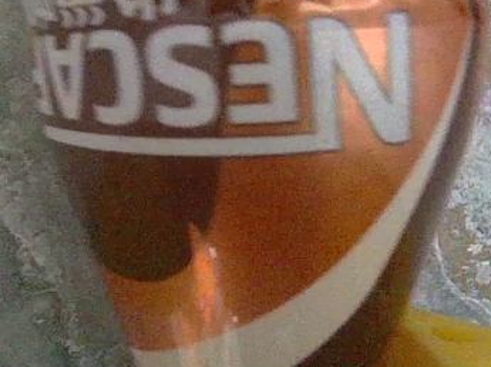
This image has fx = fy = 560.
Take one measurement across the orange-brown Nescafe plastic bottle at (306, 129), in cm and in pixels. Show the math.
Actual size ≈ 4.9 cm
Edge pixels: (44, 129), (467, 129)
Size in pixels = 467 - 44 = 423 px
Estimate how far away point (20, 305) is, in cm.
9.7
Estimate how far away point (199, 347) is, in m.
0.064
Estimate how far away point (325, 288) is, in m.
0.062
